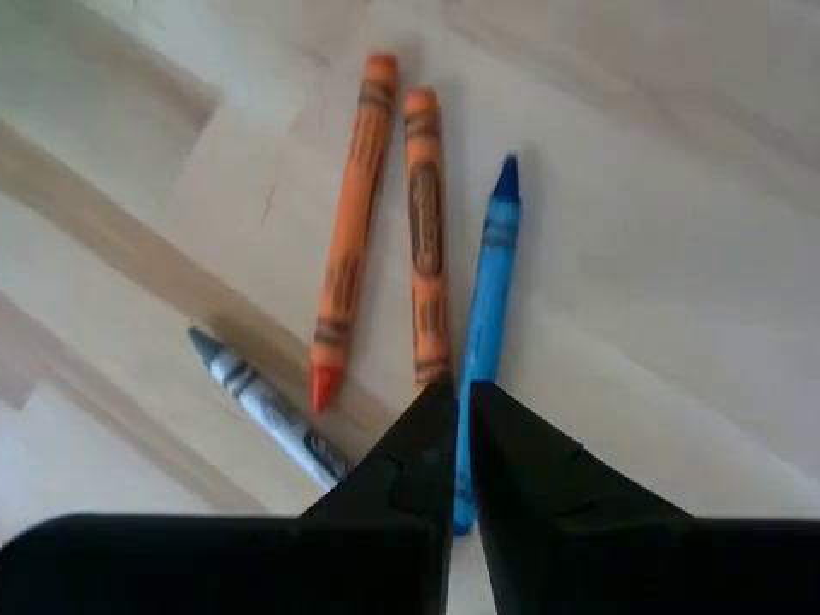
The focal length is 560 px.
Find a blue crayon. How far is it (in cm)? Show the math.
Location: (504, 205)
Edge pixels: (456, 533), (511, 156)
Span in the image = sqrt((511 - 456)**2 + (533 - 156)**2) = 381 px
True span ~ 9.3 cm
Distance = focal length * true span / span in the image = 560 * 9.3 / 381 = 13.7 cm
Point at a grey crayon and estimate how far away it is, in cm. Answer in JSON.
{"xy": [318, 458], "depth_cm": 14.1}
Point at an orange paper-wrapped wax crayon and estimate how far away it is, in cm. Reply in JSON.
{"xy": [421, 101], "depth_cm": 13.7}
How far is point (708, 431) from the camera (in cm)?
12.8
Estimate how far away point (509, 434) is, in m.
0.08
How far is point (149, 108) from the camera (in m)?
0.16
